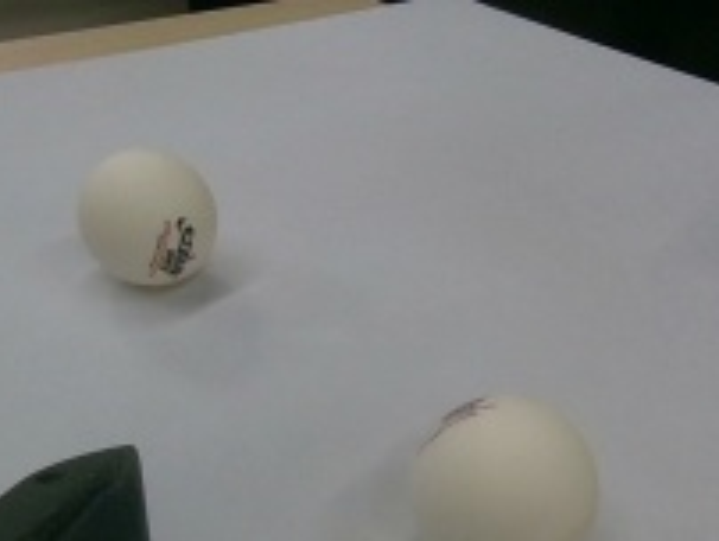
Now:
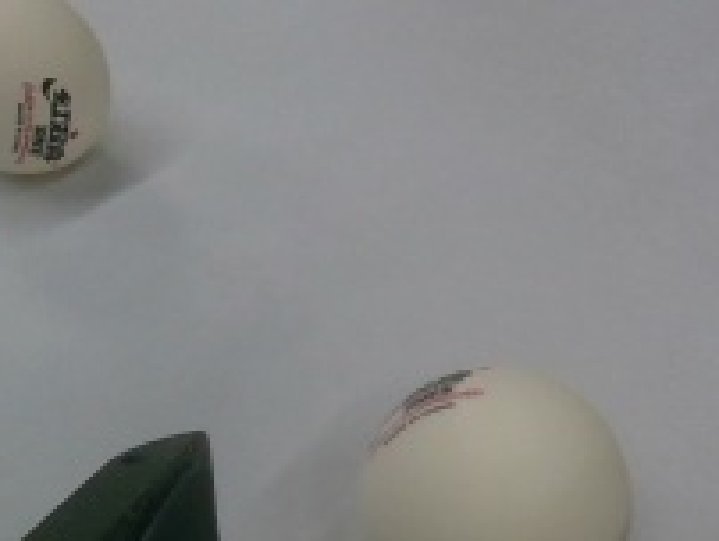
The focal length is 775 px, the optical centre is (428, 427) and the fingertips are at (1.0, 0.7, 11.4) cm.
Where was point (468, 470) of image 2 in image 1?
[486, 454]
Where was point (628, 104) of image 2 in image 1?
[603, 245]
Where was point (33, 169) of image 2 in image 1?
[158, 281]
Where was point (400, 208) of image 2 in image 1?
[431, 312]
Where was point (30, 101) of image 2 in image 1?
[167, 232]
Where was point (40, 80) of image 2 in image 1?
[176, 217]
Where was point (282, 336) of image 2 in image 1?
[343, 397]
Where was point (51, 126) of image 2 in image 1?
[178, 250]
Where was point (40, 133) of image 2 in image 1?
[170, 255]
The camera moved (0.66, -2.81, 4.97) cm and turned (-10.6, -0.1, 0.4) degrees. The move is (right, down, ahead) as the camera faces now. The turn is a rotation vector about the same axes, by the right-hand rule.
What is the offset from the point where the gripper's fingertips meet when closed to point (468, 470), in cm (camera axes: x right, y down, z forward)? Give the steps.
Same point in image 1: (486, 454)
Lens distortion: small
Without the rotation = (486, 454) rotated by (10.6, 0.1, -0.4) degrees = (488, 309)
Parallax in y = 309 - 470 = -161 px
Pixels from centre = 309 - 427 = -118 px
Depth = (focal length · move down - pixels from centre · move ahead) / parallax = (775 · (-2.81) - (-118) · 4.97) / (-161) = (-2177.75 - (-586.46)) / (-161) = -1591.29 / (-161) = 9.9 cm
Right of the camera = (x - centre x) · depth / focal length = (468 - 428) · 9.9 / 775 = 0.5 cm
Down from the camera = (y - centre y) · depth / focal length = (470 - 427) · 9.9 / 775 = 0.5 cm
From the fingertips = (right, down, depth) - fingertips = (0.5, 0.5, 9.9) - (1.0, 0.7, 11.4) = (-0.5, -0.2, -1.5) cm
Between the fingers? yes
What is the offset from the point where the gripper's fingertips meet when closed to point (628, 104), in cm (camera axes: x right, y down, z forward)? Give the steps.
Same point in image 1: (603, 245)
Lens distortion: small
Without the rotation = (603, 245) rotated by (10.6, 0.1, -0.4) degrees = (614, 83)
Parallax in y = 83 - 104 = -21 px
Pixels from centre = 83 - 427 = -344 px
Depth = (focal length · move down - pixels from centre · move ahead) / parallax = (775 · (-2.81) - (-344) · 4.97) / (-21) = (-2177.75 - (-1709.68)) / (-21) = -468.07 / (-21) = 22.3 cm
Right of the camera = (x - centre x) · depth / focal length = (628 - 428) · 22.3 / 775 = 5.8 cm
Down from the camera = (y - centre y) · depth / focal length = (104 - 427) · 22.3 / 775 = -9.3 cm
From the fingertips = (right, down, depth) - fingertips = (5.8, -9.3, 22.3) - (1.0, 0.7, 11.4) = (4.8, -10.0, 10.9) cm
Between the fingers? no
